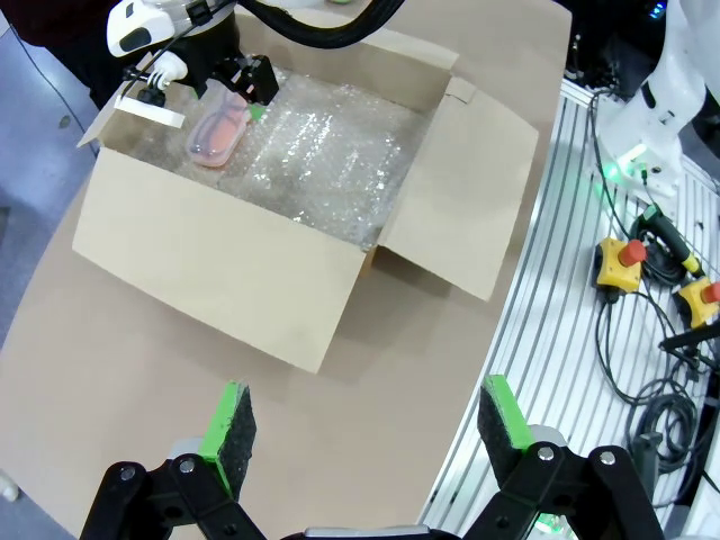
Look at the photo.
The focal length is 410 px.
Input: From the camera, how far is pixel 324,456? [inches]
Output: 16.0
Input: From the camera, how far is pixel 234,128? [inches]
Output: 19.4
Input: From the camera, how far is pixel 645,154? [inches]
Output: 25.1
